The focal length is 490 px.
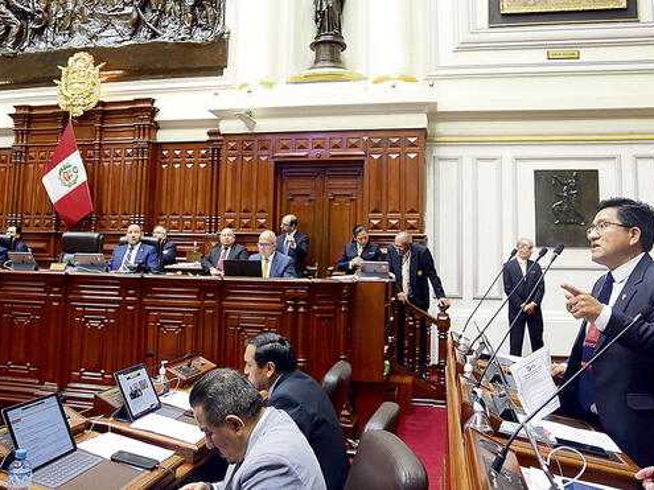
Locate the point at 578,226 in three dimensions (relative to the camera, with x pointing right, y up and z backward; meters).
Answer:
(3.14, 0.23, -6.23)

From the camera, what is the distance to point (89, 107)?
729cm

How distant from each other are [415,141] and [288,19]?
9.08 feet

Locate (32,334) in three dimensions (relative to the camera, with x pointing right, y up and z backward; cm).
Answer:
(-229, -70, -371)

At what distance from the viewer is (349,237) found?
6698 millimetres

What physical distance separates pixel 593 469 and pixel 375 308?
7.70 feet

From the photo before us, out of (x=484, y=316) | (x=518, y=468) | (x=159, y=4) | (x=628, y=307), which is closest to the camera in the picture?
(x=518, y=468)

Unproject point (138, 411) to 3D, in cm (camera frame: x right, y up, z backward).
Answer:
(-85, -75, -216)

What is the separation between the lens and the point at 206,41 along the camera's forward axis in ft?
23.8

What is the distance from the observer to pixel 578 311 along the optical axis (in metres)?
1.60

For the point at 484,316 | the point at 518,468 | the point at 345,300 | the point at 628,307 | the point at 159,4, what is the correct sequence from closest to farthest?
the point at 518,468 < the point at 628,307 < the point at 345,300 < the point at 484,316 < the point at 159,4

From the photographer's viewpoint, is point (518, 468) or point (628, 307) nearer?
point (518, 468)

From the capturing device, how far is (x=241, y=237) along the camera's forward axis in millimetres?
6608

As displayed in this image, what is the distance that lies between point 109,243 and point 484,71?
581 centimetres

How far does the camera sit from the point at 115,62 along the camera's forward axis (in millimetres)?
7504

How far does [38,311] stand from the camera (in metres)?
3.73

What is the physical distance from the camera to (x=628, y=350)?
1733 millimetres

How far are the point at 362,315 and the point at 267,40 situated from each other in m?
4.88

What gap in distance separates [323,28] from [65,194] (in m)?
4.45

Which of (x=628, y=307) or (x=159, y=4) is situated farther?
(x=159, y=4)

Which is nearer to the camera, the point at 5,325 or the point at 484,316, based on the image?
the point at 5,325

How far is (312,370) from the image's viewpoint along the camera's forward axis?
341 cm

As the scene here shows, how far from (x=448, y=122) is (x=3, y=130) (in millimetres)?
7011
